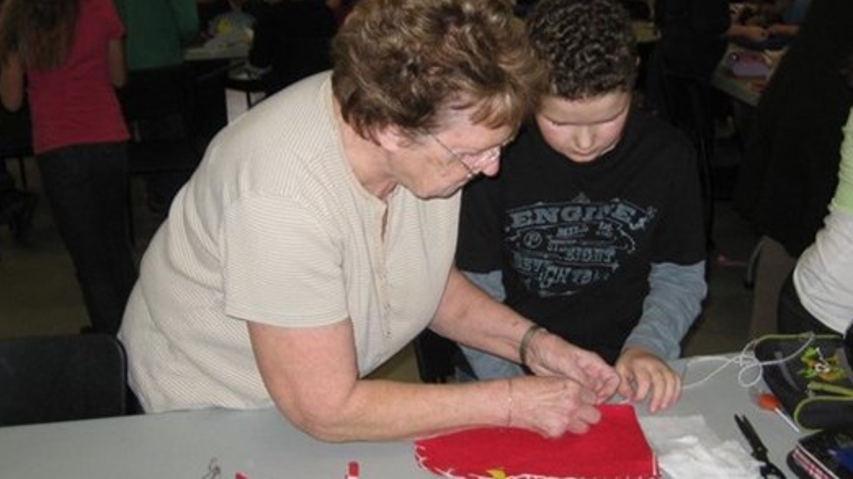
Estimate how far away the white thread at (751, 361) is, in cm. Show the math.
Edge pixels: (681, 382), (821, 336)
Physical size ≈ 24.9 cm
Size in pixels = √((821 − 681)² + (382 − 336)²) = 147 px
Focal length ≈ 1050 px
Distance from the camera = focal length × physical size ÷ size in pixels = 1050 × 24.9 ÷ 147 = 177.9 cm
